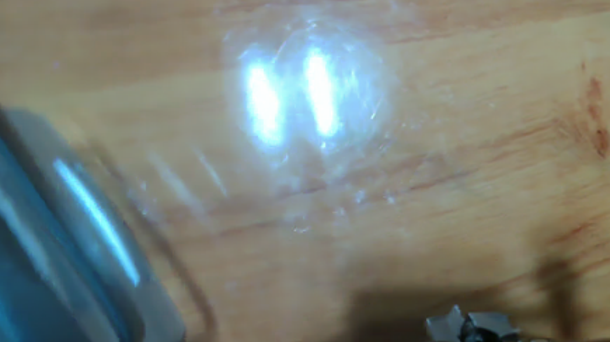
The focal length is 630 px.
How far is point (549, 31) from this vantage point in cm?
40.1

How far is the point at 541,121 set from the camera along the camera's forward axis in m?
0.400

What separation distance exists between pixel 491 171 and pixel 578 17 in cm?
11.4

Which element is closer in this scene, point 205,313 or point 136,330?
point 136,330

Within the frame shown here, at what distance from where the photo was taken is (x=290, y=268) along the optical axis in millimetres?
406

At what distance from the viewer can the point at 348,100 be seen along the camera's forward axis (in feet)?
1.335

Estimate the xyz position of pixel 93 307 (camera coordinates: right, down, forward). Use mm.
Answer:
(-95, 62, 293)

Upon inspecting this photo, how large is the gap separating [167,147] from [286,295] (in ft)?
0.395

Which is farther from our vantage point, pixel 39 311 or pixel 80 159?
pixel 80 159

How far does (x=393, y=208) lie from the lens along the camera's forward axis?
0.404m

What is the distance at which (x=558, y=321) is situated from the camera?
1.304 ft

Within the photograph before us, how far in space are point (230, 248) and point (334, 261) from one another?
6.7cm

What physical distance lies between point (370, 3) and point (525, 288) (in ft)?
0.683

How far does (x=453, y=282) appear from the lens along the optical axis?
0.401 metres

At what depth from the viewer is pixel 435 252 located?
40.2 centimetres

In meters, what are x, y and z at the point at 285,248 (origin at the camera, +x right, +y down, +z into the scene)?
(-0.013, 0.050, 0.407)

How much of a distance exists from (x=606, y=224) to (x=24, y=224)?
1.097 ft

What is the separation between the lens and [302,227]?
1.334 feet

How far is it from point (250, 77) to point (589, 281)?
25.5 cm

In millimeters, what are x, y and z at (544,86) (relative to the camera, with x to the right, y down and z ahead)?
(154, -55, 400)
